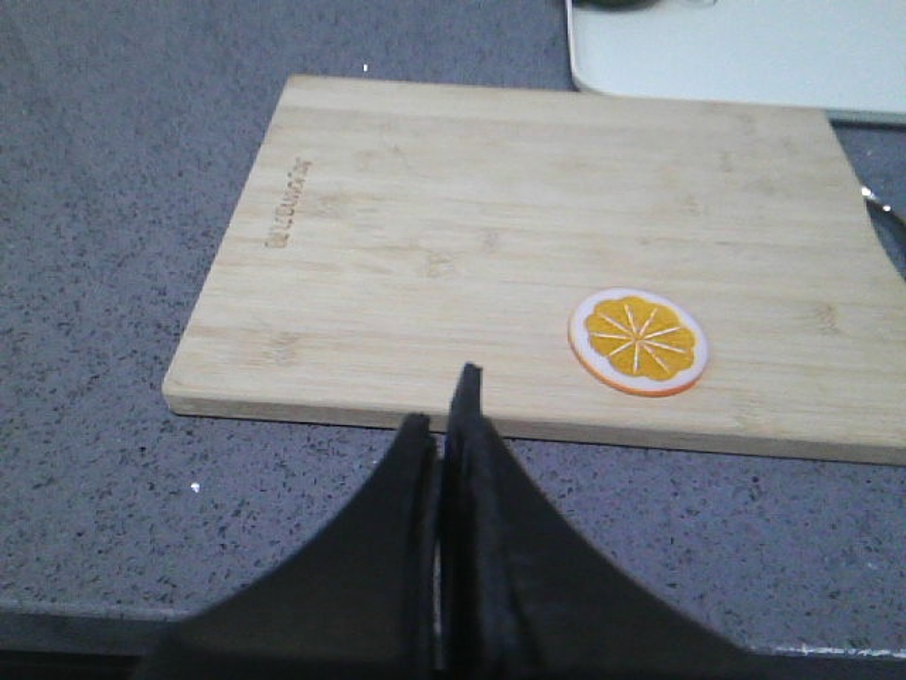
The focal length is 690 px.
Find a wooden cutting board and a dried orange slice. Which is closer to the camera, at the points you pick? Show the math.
Wooden cutting board: at (422, 230), depth ~ 34.6 cm
Dried orange slice: at (637, 340), depth ~ 29.7 cm
Comparison: 29.7 < 34.6
Answer: dried orange slice
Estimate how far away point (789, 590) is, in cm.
24.8
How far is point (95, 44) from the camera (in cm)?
49.1
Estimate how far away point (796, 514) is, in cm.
26.7
